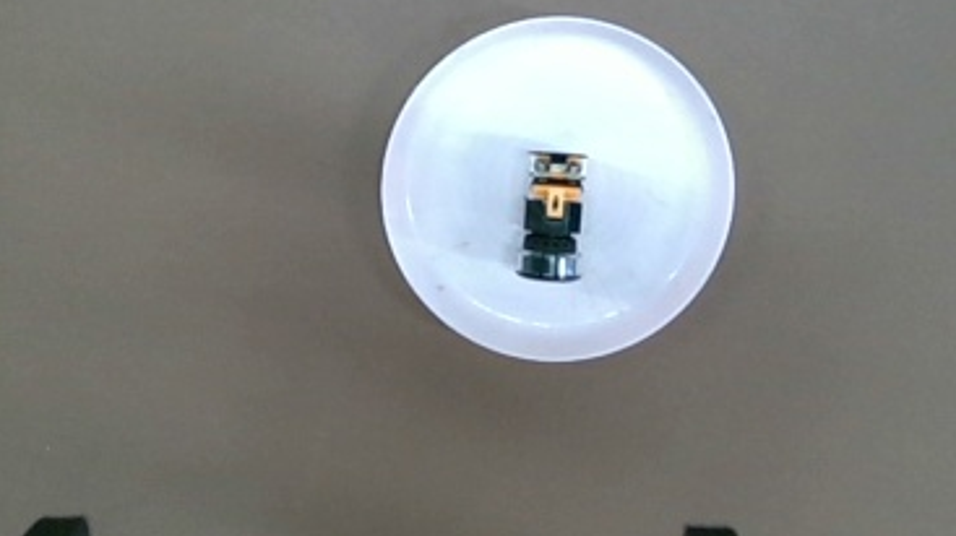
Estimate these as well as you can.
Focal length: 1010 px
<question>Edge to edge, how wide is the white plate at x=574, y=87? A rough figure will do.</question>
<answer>19 cm.</answer>
